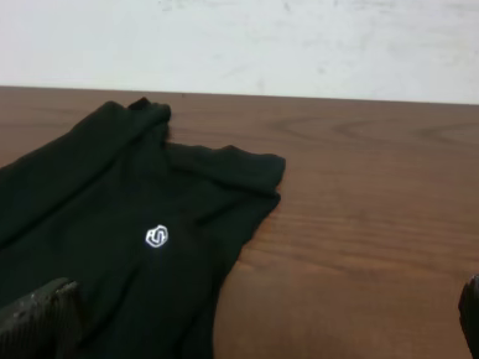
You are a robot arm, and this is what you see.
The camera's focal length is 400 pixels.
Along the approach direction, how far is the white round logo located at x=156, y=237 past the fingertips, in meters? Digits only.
0.176
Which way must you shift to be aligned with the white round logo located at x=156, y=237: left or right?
left
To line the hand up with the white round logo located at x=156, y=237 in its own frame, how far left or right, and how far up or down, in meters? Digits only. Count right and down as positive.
[-0.089, 0.118]
